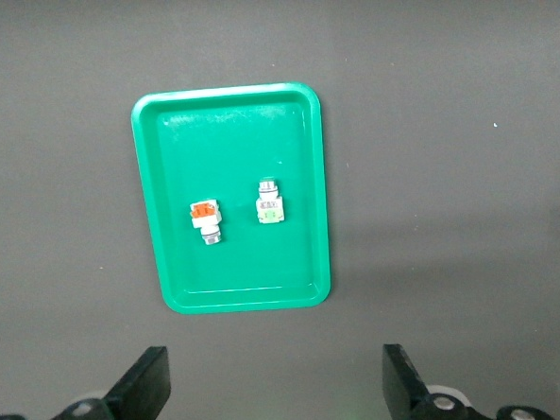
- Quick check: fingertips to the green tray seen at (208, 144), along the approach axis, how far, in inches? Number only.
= 15.4
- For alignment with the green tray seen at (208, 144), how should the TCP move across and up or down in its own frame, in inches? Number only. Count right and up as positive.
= (-5.0, 6.2)
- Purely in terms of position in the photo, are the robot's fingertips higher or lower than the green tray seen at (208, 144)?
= lower
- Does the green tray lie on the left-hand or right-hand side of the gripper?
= left
